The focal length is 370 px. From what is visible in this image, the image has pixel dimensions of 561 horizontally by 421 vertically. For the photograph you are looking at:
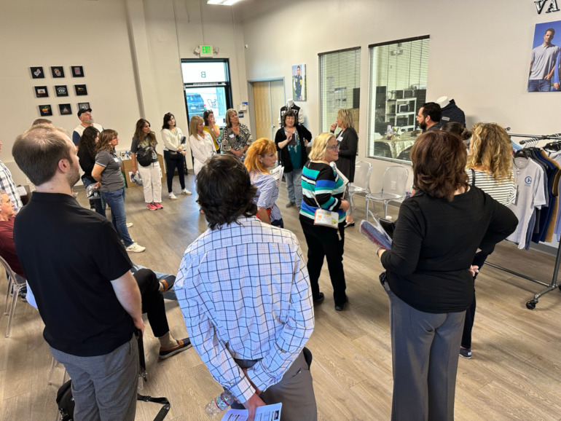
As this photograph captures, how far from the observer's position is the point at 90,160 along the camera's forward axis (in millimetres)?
4543

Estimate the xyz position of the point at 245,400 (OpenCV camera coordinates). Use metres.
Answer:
(-0.13, 0.71, 1.38)

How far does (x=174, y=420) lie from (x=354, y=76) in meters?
6.10

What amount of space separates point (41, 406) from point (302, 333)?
216 cm

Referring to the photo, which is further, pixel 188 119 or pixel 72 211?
pixel 188 119

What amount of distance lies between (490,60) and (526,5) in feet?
2.10

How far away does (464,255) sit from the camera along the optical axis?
1654 mm

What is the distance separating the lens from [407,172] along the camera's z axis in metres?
5.10

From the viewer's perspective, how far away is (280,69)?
345 inches

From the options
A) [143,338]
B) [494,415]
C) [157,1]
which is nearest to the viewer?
[494,415]

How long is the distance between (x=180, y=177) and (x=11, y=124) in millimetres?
3822

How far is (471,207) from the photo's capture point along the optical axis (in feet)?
5.31

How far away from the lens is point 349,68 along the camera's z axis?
678cm

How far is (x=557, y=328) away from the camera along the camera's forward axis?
299 cm

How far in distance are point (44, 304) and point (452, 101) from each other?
5.00 m

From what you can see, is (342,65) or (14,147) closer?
(14,147)

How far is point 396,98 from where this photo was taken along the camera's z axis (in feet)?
19.7

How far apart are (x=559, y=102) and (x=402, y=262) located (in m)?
3.67

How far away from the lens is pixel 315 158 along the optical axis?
119 inches

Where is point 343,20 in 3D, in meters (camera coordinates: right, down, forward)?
(1.14, -3.44, 6.65)

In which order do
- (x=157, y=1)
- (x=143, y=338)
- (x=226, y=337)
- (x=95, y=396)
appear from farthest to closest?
(x=157, y=1)
(x=143, y=338)
(x=95, y=396)
(x=226, y=337)

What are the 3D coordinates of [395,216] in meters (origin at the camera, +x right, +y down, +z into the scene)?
(1.78, 0.10, 5.71)

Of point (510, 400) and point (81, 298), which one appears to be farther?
point (510, 400)
